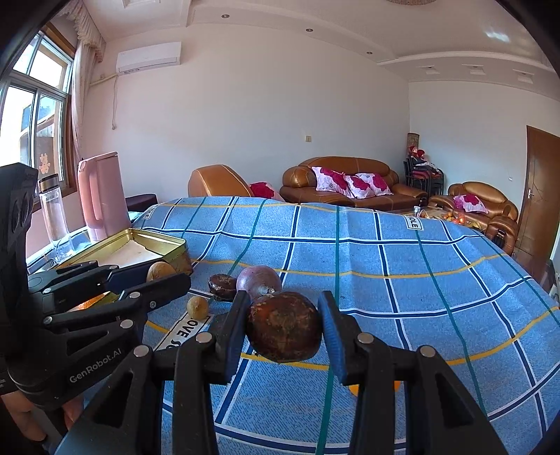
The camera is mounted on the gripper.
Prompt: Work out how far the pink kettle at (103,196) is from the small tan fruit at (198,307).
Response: approx 41.9 centimeters

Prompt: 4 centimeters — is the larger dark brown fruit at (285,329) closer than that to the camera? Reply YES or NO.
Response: NO.

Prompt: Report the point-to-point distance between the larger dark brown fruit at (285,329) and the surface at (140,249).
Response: It's about 38.7 centimeters.

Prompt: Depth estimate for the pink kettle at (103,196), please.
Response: The depth is 37.9 centimeters.

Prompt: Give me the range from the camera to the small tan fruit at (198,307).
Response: Somewhere near 21.6 centimeters.

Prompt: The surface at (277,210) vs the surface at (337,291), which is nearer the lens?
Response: Going with the surface at (337,291).

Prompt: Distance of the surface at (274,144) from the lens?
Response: It's about 256.4 centimeters away.

